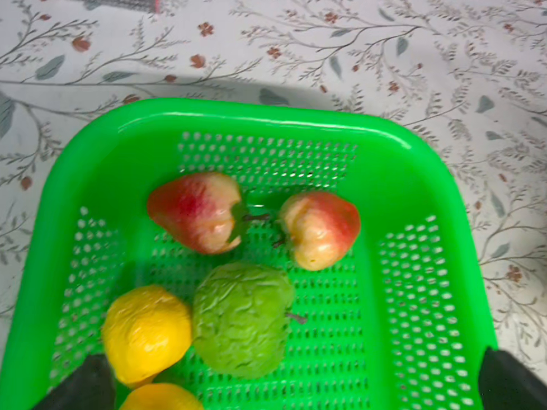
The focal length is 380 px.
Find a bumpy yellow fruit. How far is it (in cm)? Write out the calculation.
Position in the image: (149, 317)
Endpoints: (119, 297), (170, 365)
Apparent size = sqrt((170 - 119)**2 + (365 - 297)**2) = 85 px
Physical size ~ 5.1 cm
Depth = focal length * physical size / apparent size = 380 * 5.1 / 85 = 22.8 cm
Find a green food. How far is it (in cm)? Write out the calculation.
Position in the image: (243, 301)
Endpoints: (193, 310), (288, 328)
Apparent size = sqrt((288 - 193)**2 + (328 - 310)**2) = 97 px
Physical size ~ 6.1 cm
Depth = focal length * physical size / apparent size = 380 * 6.1 / 97 = 23.9 cm
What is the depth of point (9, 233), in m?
0.278
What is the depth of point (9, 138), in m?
0.304
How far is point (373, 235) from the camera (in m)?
0.332
